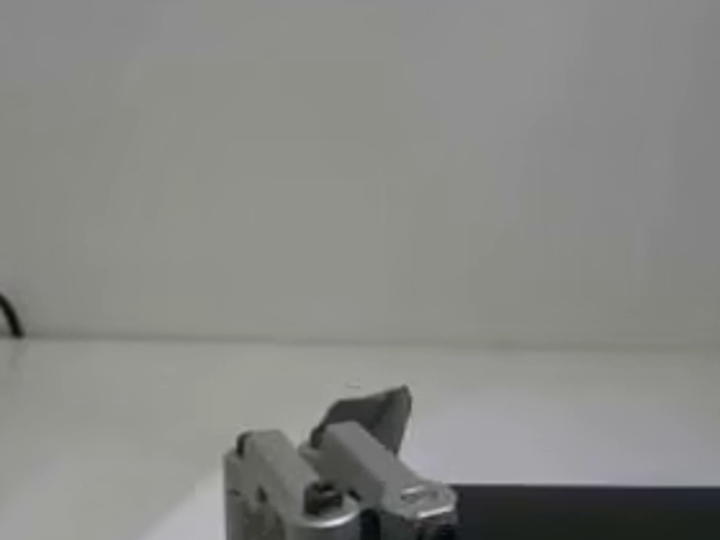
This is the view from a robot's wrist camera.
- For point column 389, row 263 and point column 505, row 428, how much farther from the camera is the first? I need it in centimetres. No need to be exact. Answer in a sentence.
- That's about 17 centimetres.
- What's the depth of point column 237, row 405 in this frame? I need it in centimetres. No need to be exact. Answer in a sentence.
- That's 55 centimetres.
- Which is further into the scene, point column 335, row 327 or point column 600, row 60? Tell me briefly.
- Point column 335, row 327.
